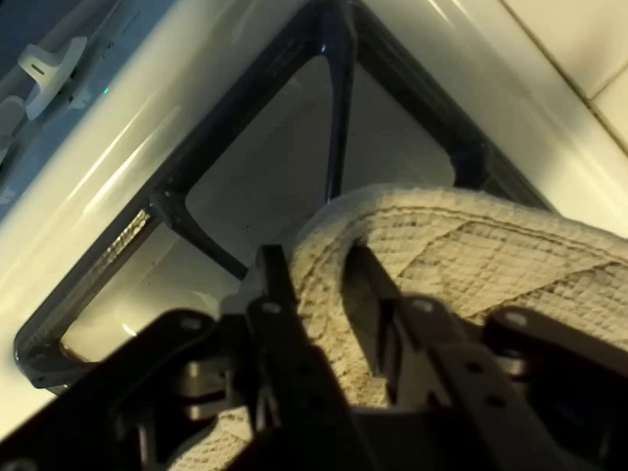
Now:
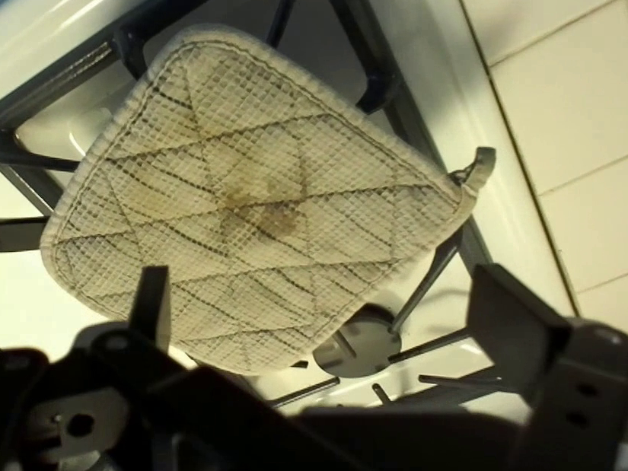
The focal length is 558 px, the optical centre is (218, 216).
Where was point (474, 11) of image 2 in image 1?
[554, 46]
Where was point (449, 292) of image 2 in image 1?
hidden
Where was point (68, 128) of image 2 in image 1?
[118, 317]
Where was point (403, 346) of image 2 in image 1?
hidden
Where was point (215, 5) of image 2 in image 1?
[254, 130]
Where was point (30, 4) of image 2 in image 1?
[46, 195]
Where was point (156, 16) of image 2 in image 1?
[191, 164]
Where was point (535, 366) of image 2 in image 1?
on the gripper
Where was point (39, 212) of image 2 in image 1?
hidden
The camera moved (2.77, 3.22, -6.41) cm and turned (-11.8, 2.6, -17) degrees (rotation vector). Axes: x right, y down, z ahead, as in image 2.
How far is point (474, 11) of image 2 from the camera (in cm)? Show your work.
Match in image 1: (554, 46)
Lens distortion: small
Corrected for the turn = (554, 46) rotated by (11.8, -2.6, 17) degrees = (595, 30)
Shift in x = 595 - 474 = 121 px
Pixels from centre = 595 - 218 = 377 px
Depth = (focal length × move right - pixels from centre × move ahead) / shift = (558 × 2.77 - 377 × (-6.41)) / 121 = (1545.66 - (-2416.57)) / 121 = 3962.23 / 121 = 32.7 cm
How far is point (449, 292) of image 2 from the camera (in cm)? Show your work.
Match in image 1: hidden, so can't triangulate
Depth by eye ≈ 48.8 cm
